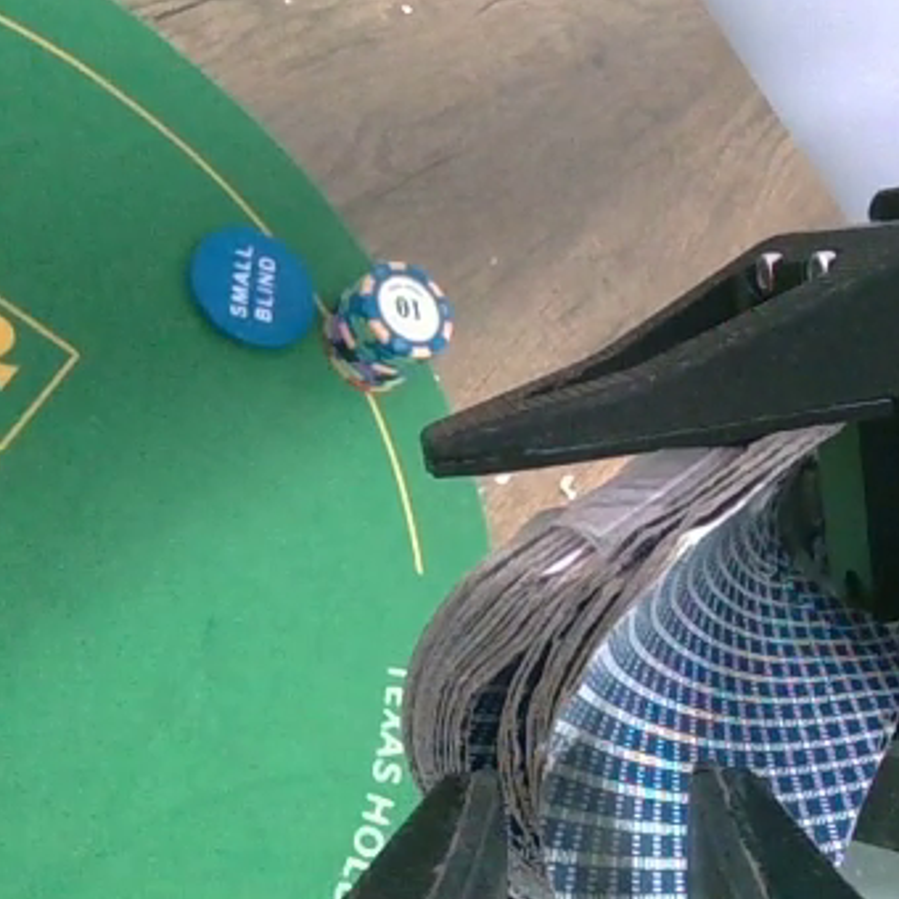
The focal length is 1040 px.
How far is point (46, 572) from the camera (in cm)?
30.7
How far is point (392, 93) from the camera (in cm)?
48.2
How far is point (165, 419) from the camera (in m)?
0.350
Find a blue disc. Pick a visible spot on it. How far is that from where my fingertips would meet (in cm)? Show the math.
Where the fingertips would meet: at (598, 830), depth ≈ 9.5 cm
Blue disc: at (249, 284), depth ≈ 38.6 cm
Ahead = object depth - fingertip depth = 38.6 - 9.5 = 29.1 cm
Right of the fingertips ≈ -12.8 cm
Down from the fingertips ≈ -9.8 cm
Straight-line distance = √(ahead² + right² + down²) = √(29.1² + (-12.8)² + (-9.8)²) = 33.3 cm
